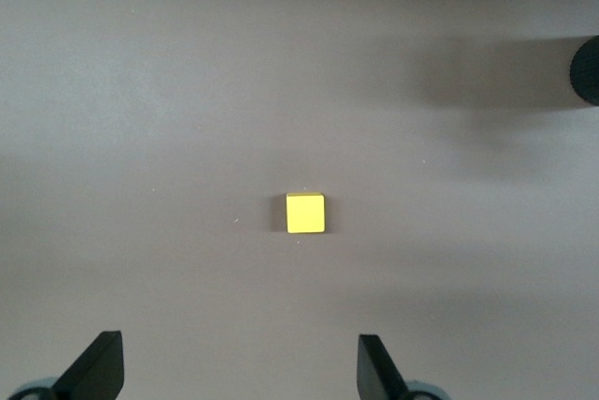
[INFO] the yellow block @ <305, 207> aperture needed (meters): 0.051
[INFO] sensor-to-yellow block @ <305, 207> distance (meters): 0.551
